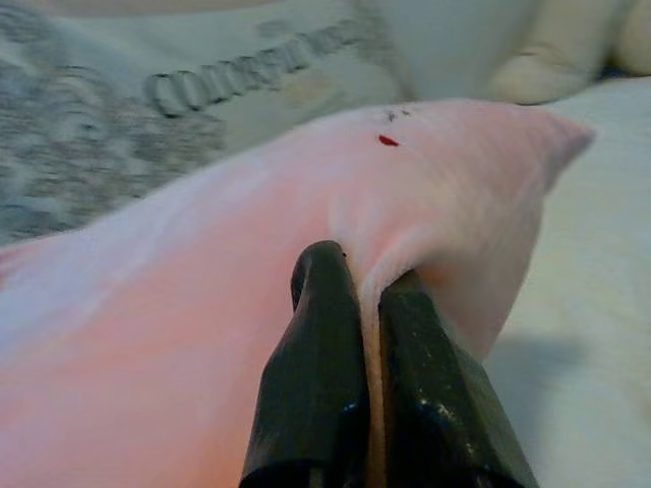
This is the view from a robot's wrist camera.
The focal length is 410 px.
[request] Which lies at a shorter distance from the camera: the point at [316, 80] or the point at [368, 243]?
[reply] the point at [368, 243]
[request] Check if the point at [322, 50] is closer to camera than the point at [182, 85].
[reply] no
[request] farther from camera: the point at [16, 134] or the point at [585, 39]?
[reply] the point at [585, 39]
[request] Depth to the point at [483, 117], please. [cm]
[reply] 17.7 cm
